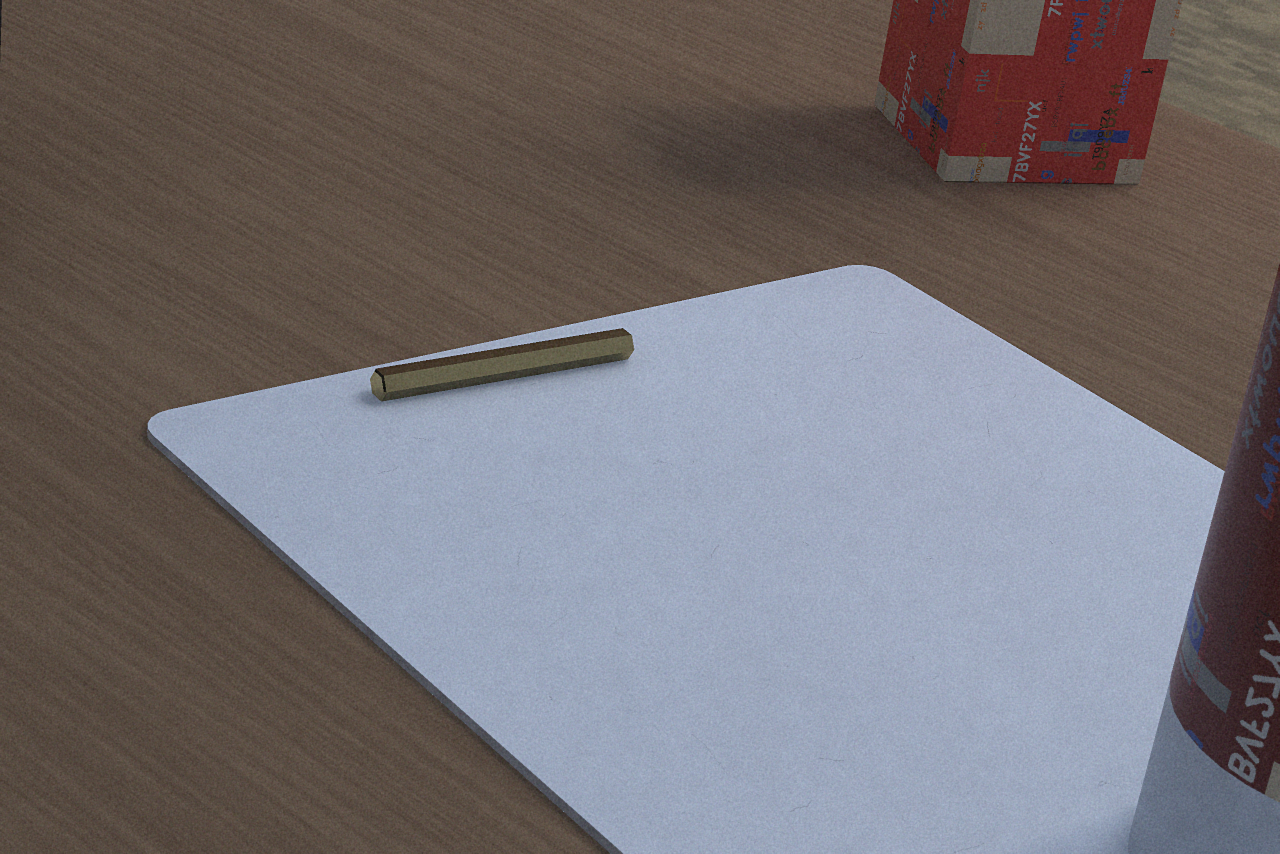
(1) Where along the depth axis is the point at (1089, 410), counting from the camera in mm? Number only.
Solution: 769
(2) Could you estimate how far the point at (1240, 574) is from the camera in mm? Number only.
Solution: 530
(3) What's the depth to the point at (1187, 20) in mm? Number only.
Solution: 4119
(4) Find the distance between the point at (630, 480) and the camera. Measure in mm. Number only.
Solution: 697
